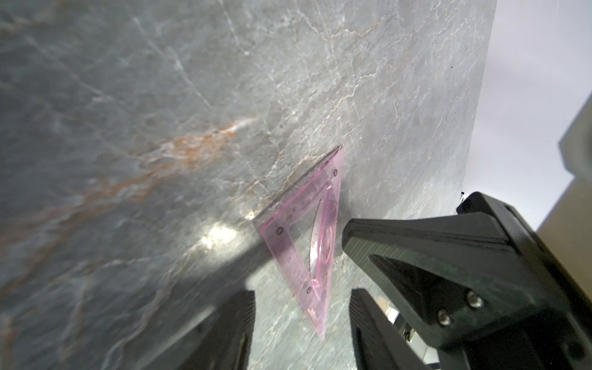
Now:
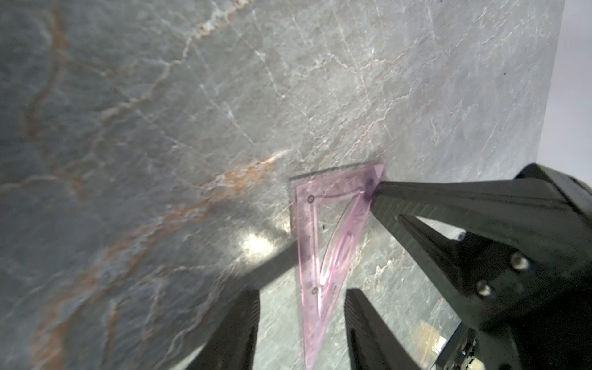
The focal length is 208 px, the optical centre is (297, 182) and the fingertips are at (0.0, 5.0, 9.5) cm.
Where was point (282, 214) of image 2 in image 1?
[246, 193]
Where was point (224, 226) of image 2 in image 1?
[173, 207]
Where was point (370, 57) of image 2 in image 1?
[341, 25]
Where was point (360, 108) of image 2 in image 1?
[330, 81]
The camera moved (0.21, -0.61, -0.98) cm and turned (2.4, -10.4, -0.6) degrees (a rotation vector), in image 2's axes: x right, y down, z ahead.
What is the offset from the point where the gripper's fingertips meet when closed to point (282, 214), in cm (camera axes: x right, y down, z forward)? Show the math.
In image 1: (246, 193)
Lens distortion: small, but non-square pixels can throw off triangulation
Depth by eye ≈ 9.7 cm
Right of the camera = (x - centre x) * depth / focal length = (282 - 297) * 9.7 / 208 = -0.7 cm
Down from the camera = (y - centre y) * depth / focal length = (214 - 182) * 9.7 / 208 = 1.5 cm
From the fingertips = (right, down, depth) - fingertips = (-0.7, 1.5, 9.7) - (0.0, 5.0, 9.5) = (-0.7, -3.5, 0.2) cm
If I closed now, would that point be between the fingertips? no
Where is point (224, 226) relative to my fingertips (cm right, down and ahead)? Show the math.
In image 1: (173, 207)
Lens distortion: small, but non-square pixels can throw off triangulation
Depth by eye ≈ 8.3 cm
Right of the camera ≈ -2.9 cm
Down from the camera ≈ 1.6 cm
From the fingertips = (right, down, depth) - fingertips = (-2.9, 1.6, 8.3) - (0.0, 5.0, 9.5) = (-2.9, -3.4, -1.2) cm
If I closed now, would that point be between the fingertips? no
